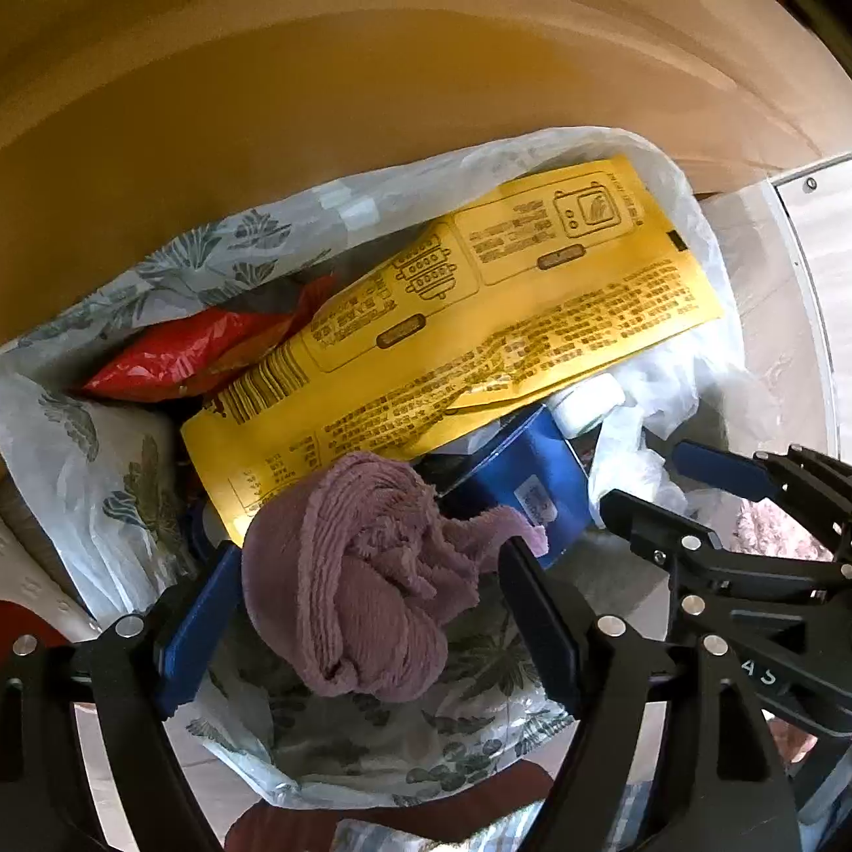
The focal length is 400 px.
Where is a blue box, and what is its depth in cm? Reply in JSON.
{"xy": [532, 478], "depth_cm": 14.9}
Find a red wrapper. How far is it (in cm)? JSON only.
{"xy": [177, 354], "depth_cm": 10.9}
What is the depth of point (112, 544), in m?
0.096
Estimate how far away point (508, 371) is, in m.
0.128
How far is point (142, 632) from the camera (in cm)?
7.1
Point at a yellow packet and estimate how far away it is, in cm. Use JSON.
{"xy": [474, 327], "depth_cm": 12.5}
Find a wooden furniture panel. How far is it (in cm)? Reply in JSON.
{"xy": [243, 132], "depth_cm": 5.9}
